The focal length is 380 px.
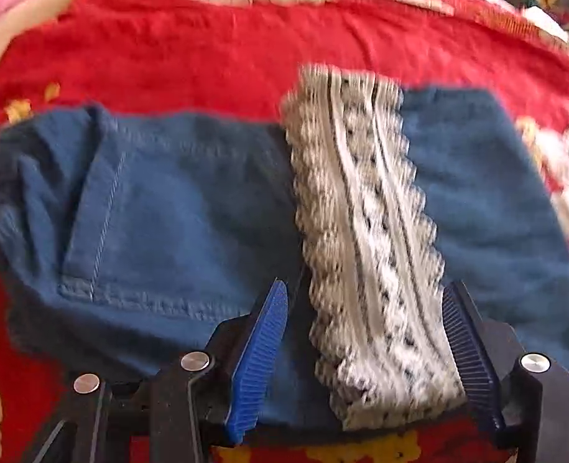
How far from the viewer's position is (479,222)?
205mm

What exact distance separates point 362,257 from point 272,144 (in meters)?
0.085

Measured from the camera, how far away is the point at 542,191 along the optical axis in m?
0.214

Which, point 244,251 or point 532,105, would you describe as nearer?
point 244,251

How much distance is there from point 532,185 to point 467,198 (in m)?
0.057

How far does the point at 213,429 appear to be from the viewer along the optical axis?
0.070 metres

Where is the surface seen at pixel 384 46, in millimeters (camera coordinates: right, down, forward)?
(100, -195, 358)

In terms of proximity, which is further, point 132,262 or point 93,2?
point 93,2

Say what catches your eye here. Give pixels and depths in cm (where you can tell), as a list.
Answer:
- white lace band (369, 245)
- red floral bedspread (244, 46): 31.8 cm

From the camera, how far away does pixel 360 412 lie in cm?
13.9

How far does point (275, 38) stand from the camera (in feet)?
1.099

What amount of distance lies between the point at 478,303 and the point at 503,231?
55 millimetres

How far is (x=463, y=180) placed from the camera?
0.220m

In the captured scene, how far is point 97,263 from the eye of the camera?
0.141 m

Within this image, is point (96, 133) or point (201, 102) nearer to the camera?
point (96, 133)

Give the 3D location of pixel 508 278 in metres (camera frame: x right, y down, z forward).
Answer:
(0.125, 0.029, 0.188)

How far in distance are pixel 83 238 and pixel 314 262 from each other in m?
0.103

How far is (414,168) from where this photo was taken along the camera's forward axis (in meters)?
0.211
